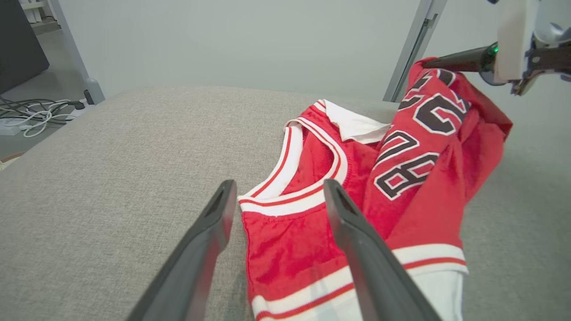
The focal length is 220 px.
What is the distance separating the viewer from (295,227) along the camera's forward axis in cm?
16.6

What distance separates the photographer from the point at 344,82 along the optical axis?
65.9 cm

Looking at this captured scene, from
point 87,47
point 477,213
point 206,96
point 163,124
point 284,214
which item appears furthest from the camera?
point 87,47

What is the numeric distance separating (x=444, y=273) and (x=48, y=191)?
0.327 m

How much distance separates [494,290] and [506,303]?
0.035 ft

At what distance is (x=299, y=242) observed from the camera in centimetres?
15.8

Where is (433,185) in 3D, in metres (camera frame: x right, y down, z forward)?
(0.115, 0.011, 0.167)

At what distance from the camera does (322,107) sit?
1.016ft

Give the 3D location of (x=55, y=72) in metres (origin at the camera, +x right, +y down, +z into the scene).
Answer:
(-1.454, -0.625, 1.326)

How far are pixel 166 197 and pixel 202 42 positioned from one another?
569 millimetres

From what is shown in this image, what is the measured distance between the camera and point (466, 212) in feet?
0.657

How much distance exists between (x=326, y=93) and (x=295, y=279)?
639 mm

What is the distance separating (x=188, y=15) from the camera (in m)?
0.558

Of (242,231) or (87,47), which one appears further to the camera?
(87,47)

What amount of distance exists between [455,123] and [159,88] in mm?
440

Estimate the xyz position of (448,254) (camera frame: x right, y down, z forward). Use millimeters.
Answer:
(104, 53, 135)

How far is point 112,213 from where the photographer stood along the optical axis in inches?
7.07

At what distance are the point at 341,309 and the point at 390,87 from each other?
70.2cm

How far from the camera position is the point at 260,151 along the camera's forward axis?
0.816 feet

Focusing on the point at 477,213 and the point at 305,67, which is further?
the point at 305,67

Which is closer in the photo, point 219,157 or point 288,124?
point 219,157

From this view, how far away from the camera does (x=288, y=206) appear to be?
0.578ft

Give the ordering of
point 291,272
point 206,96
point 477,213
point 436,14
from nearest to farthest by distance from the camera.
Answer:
point 291,272 < point 477,213 < point 206,96 < point 436,14
